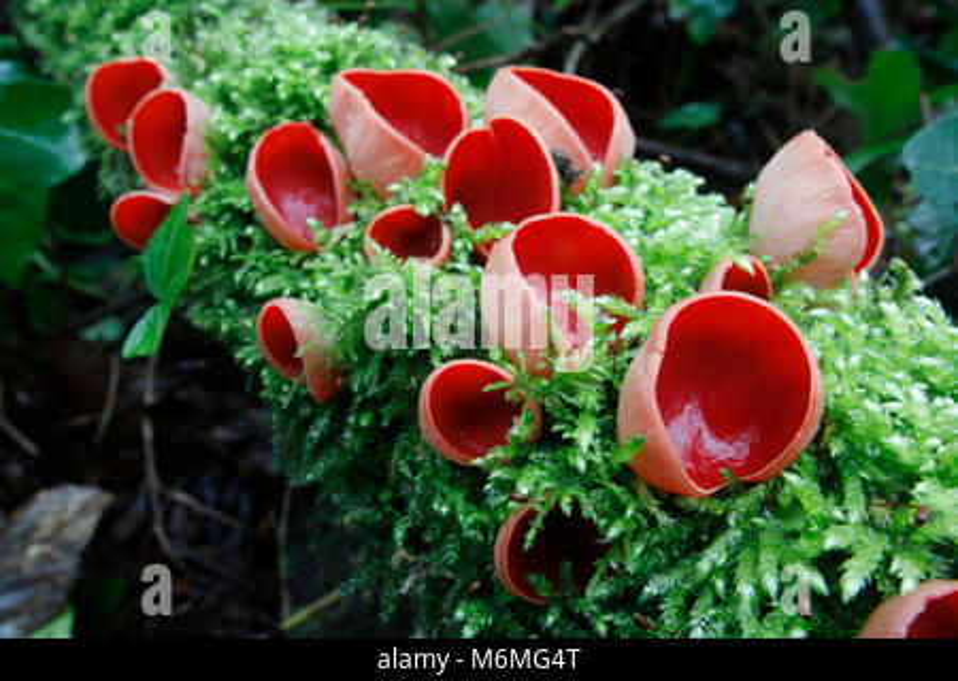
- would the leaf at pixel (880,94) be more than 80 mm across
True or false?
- false
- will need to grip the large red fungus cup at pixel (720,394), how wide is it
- around 38 mm
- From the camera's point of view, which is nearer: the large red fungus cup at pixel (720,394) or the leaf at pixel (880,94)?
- the large red fungus cup
